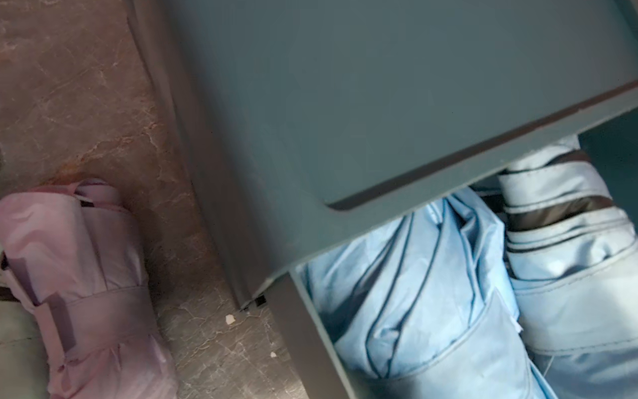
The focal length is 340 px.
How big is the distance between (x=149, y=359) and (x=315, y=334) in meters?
0.175

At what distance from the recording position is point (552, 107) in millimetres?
111

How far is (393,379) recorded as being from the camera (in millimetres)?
93

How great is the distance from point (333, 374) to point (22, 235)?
20.7cm

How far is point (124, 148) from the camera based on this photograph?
0.292m

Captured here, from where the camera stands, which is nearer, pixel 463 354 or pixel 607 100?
pixel 463 354

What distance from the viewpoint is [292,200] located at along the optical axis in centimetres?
7.4

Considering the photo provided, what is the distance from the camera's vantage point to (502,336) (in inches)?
3.89

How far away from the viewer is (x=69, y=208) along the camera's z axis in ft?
0.684

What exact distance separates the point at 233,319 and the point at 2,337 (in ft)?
0.437

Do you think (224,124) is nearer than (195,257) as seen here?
Yes

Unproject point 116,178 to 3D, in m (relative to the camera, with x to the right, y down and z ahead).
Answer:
(-0.158, -0.014, 0.284)

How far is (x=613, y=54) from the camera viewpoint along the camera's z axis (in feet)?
0.426

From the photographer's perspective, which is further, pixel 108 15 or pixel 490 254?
pixel 108 15

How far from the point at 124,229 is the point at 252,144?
19.6 cm

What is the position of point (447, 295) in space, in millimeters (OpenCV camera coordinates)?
(37, 26, 92)

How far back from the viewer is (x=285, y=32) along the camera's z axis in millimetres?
89

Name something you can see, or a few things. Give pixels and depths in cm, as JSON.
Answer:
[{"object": "blue umbrella", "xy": [432, 305], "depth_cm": 9.1}]
